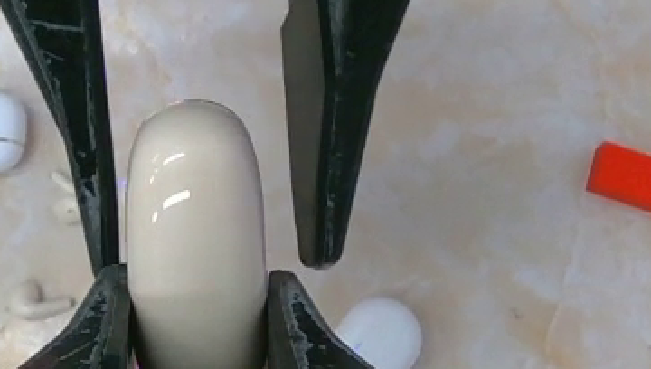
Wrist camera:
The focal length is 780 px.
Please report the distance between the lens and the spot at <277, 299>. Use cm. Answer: about 12.8 cm
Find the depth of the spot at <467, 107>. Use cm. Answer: about 44.1 cm
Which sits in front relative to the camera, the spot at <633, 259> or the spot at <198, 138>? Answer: the spot at <198, 138>
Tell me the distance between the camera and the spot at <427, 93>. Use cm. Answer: about 44.1 cm
